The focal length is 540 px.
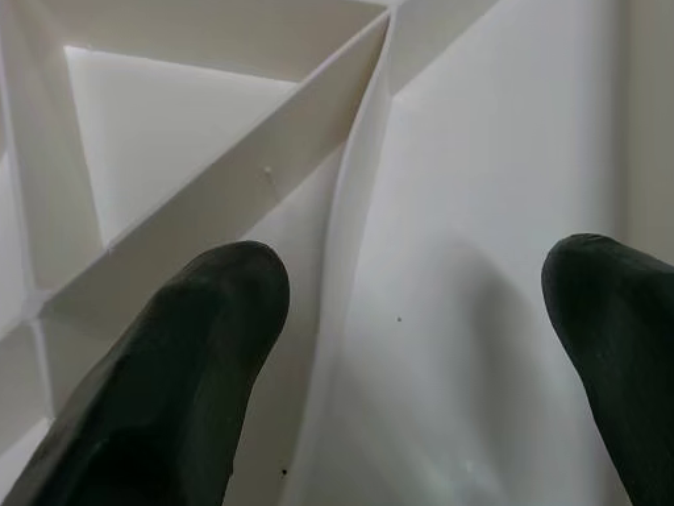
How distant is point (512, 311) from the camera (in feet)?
0.395

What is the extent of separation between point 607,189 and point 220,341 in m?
0.108

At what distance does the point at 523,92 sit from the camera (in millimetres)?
148

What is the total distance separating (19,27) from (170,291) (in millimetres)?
107

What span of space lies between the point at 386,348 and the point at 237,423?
48 mm

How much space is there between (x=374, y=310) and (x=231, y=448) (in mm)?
55

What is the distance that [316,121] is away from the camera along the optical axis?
12.4 centimetres

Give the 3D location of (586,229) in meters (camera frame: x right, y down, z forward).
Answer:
(0.061, -0.006, 0.128)

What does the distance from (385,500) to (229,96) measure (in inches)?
4.15

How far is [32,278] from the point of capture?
0.101 m

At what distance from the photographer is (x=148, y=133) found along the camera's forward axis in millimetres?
146

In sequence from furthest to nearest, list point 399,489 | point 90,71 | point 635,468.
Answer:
point 90,71 > point 399,489 > point 635,468

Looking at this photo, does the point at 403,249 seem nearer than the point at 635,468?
No

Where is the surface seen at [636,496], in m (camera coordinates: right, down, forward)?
(0.041, 0.033, 0.072)

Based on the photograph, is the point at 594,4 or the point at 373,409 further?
the point at 594,4

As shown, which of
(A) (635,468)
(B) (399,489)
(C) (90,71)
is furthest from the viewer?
(C) (90,71)

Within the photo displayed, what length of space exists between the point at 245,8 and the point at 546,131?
0.086 m

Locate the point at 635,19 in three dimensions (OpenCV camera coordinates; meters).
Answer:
(0.088, -0.069, 0.149)

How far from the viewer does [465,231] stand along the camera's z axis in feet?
0.430

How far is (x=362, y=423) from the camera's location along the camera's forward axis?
0.372 ft

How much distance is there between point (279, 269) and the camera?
0.098 metres

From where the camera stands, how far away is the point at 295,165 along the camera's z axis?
128 millimetres

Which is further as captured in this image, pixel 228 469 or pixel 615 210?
pixel 615 210
